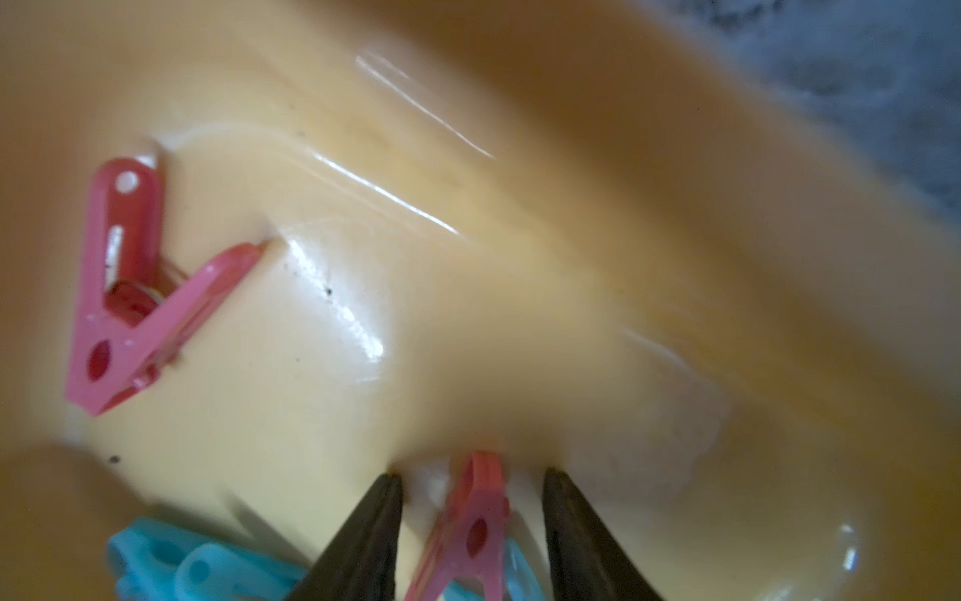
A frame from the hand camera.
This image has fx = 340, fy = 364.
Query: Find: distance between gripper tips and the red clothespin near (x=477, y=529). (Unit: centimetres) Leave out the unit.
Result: 1.0
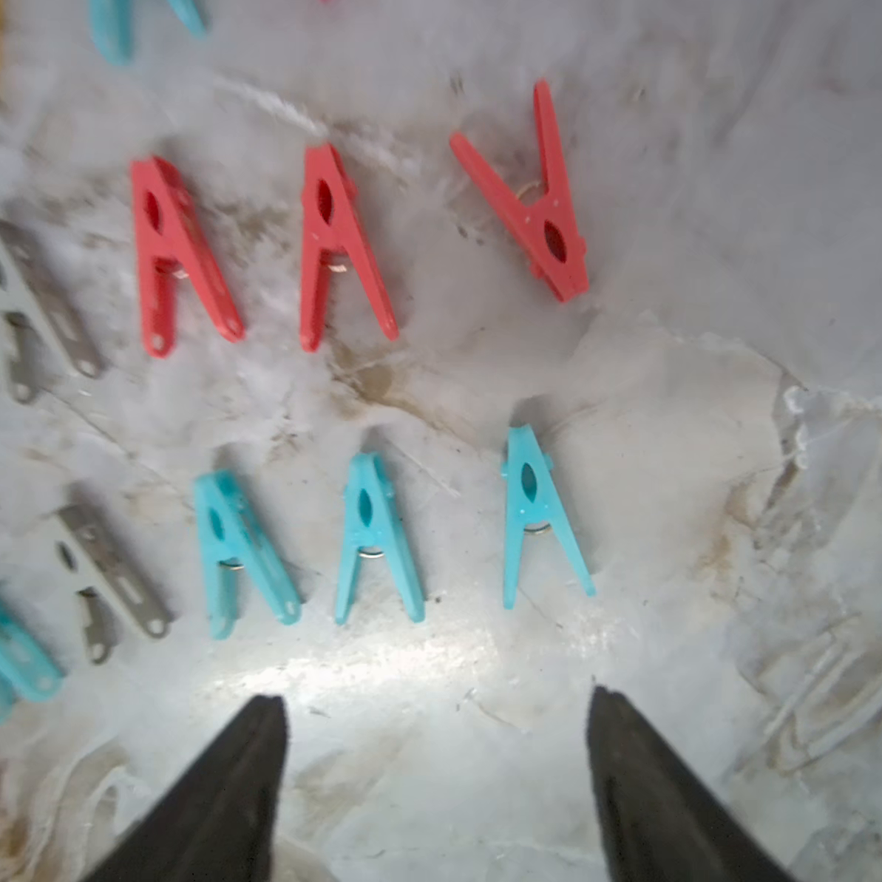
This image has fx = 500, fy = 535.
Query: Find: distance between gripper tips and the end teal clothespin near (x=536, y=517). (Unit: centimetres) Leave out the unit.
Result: 7.3
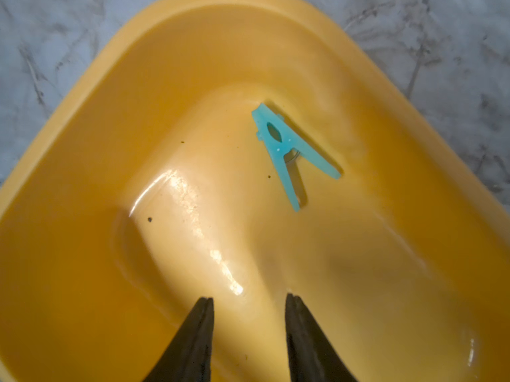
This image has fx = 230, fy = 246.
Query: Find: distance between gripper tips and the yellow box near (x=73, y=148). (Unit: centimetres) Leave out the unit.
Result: 9.0
